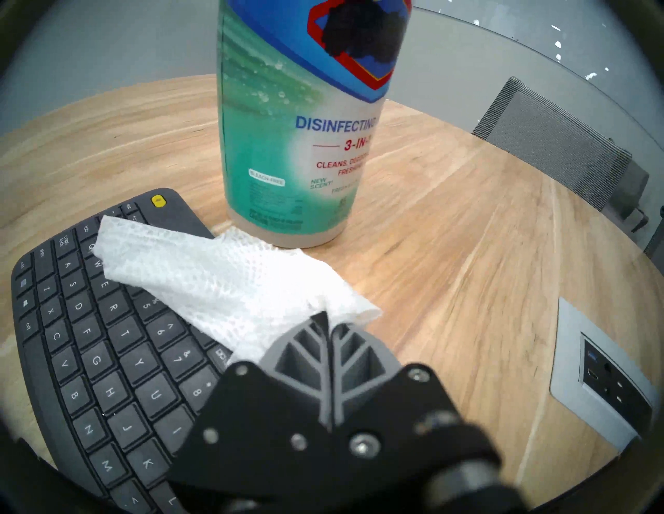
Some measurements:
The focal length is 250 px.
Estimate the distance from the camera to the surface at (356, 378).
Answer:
roughly 0.080 meters
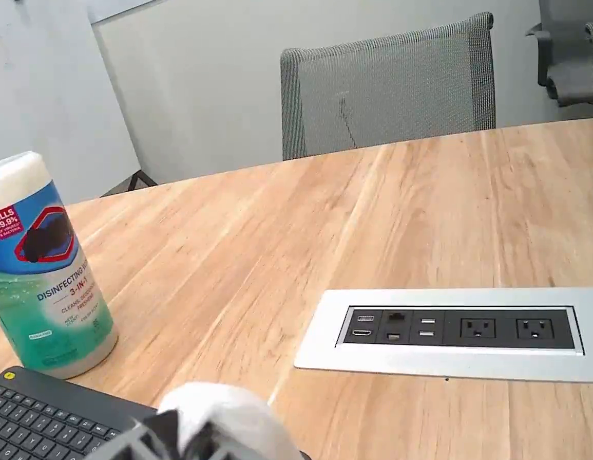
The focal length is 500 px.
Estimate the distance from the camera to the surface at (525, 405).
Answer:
roughly 0.342 meters
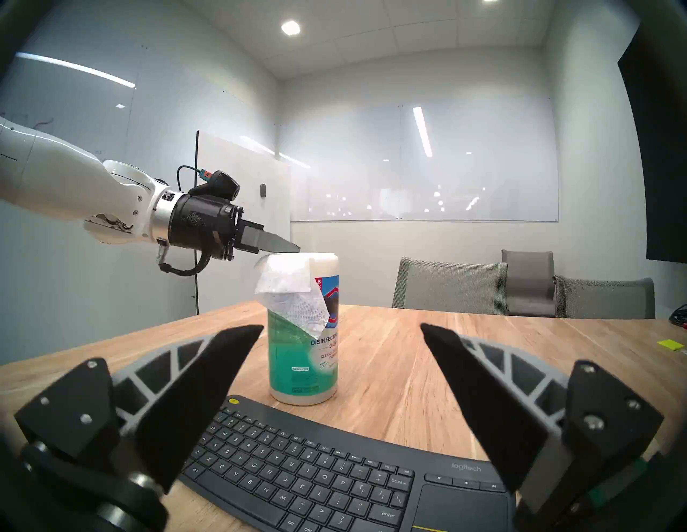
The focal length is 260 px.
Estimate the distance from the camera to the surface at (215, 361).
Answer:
roughly 0.081 meters
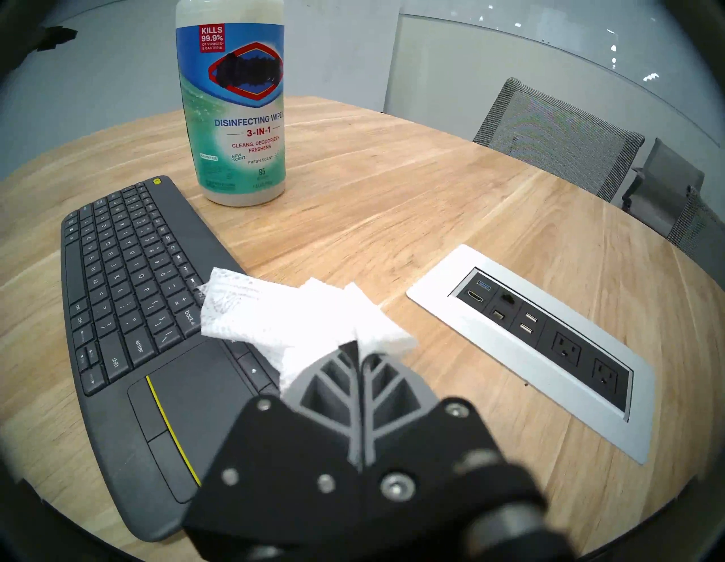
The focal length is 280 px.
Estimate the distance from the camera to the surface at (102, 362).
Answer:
roughly 0.147 meters
